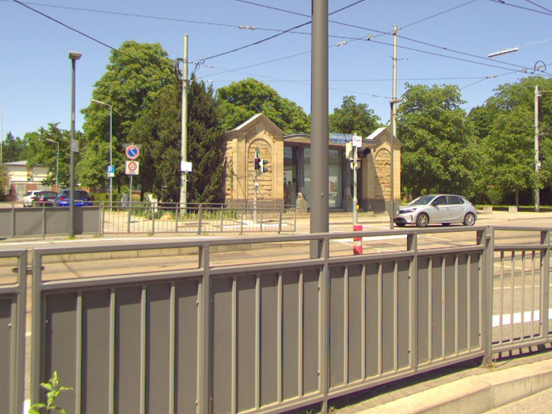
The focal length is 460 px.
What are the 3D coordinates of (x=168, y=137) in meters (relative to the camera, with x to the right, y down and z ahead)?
(-5.42, -3.40, 23.19)

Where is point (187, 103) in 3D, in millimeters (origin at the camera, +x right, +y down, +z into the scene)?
(-4589, -5148, 23776)

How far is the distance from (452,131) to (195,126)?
62.7ft

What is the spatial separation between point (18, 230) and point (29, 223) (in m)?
0.30

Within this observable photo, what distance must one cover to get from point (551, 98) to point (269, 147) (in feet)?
121

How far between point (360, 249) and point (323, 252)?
1250mm

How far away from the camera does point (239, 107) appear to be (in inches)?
1670

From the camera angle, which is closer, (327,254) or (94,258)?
(94,258)

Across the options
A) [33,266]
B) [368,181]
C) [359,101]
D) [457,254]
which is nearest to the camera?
[33,266]

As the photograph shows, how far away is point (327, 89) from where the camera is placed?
2.71 m

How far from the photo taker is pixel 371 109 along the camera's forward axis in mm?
40905

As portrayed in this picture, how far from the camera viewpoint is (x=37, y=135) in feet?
191

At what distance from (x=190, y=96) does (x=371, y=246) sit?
14901 mm

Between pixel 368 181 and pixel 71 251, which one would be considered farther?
pixel 368 181

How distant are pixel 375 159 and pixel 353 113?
12226mm

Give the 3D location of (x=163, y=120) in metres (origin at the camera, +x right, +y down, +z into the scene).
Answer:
(-5.68, -4.21, 23.12)

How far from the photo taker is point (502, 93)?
5189 centimetres

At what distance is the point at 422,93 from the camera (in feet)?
109

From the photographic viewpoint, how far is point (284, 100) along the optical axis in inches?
1832

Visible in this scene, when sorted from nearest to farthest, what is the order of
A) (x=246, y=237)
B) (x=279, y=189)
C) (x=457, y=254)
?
(x=457, y=254)
(x=246, y=237)
(x=279, y=189)

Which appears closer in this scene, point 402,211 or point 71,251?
point 71,251

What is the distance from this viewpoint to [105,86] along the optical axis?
36.2 metres

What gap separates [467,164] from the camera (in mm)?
33283
